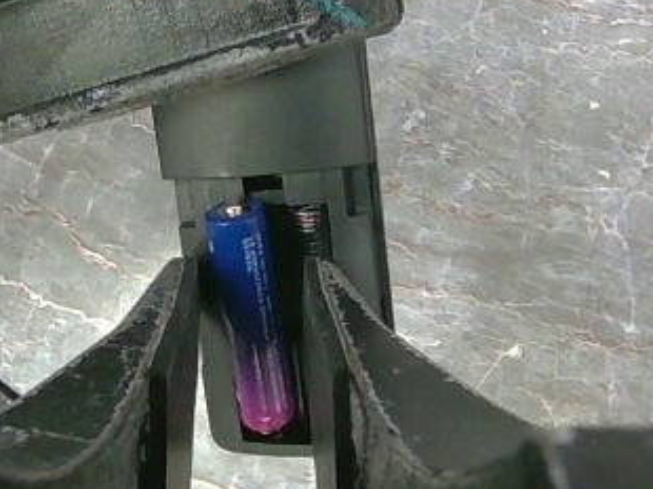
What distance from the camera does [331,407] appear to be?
11.2cm

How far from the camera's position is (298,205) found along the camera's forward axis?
14.4cm

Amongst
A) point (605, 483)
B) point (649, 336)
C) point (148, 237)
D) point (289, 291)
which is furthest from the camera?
point (148, 237)

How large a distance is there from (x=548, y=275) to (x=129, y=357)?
238 millimetres

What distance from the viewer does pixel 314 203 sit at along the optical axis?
143mm

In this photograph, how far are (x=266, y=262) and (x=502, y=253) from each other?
187mm

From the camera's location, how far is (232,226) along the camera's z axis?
141 mm

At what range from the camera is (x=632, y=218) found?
0.31m

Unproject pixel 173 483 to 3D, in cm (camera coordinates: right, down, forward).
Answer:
(-2.0, 3.1, 10.9)

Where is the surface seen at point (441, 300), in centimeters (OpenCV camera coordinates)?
(4.2, 2.0, 31.6)

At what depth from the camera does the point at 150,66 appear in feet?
0.42

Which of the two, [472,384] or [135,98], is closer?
[135,98]

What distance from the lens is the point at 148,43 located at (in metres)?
0.13

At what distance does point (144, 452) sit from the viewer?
0.270 feet

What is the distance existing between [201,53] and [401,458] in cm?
8.1

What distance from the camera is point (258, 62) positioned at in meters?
0.13

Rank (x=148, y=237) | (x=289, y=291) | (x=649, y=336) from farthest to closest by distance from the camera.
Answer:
1. (x=148, y=237)
2. (x=649, y=336)
3. (x=289, y=291)

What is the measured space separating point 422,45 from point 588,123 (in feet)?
0.23

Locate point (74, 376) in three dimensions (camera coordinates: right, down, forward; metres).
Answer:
(-0.029, 0.015, 0.093)

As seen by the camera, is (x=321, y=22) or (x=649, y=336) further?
(x=649, y=336)

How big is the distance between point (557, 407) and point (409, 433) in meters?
0.25

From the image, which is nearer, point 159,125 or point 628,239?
point 159,125

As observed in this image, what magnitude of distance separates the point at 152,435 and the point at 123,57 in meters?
0.07
